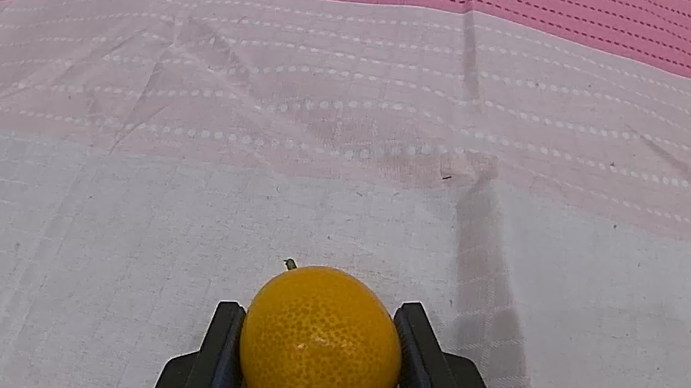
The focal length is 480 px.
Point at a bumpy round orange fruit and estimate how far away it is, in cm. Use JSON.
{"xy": [319, 344], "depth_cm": 9.2}
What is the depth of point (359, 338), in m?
0.09
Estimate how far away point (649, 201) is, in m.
0.15
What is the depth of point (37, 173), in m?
0.16
